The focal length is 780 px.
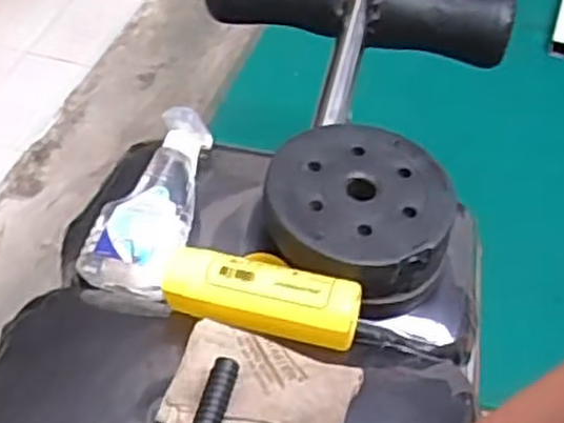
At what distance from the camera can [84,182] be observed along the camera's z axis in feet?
5.514

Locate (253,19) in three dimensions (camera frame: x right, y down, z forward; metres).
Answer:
(-0.047, -0.310, 1.263)

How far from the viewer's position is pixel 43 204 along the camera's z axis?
1.614 m

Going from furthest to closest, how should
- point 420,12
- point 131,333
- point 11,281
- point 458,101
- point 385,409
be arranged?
1. point 458,101
2. point 11,281
3. point 420,12
4. point 131,333
5. point 385,409

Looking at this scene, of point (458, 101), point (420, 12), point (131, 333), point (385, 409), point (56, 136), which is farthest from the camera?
point (458, 101)

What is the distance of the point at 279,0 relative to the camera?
4.025 feet

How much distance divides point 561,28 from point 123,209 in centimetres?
151.2

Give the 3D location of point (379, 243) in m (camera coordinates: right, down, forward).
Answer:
(0.091, 0.030, 0.732)

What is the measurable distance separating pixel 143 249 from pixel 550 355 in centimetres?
161.4

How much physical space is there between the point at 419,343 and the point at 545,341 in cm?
148.3

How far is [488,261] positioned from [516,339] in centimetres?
23.1

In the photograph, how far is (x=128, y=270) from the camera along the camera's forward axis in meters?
0.773

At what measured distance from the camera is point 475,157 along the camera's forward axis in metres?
2.061

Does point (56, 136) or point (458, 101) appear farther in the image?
point (458, 101)

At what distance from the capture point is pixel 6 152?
2.130 metres

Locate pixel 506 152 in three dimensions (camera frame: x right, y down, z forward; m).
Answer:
(0.596, -0.158, 2.063)

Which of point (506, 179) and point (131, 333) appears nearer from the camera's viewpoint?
point (131, 333)

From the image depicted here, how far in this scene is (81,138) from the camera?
175.9 cm

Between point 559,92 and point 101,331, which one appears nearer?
point 101,331

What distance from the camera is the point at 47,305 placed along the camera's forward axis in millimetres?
788

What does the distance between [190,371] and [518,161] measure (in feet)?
5.189

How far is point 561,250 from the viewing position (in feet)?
6.863

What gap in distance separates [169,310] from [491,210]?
147.0cm
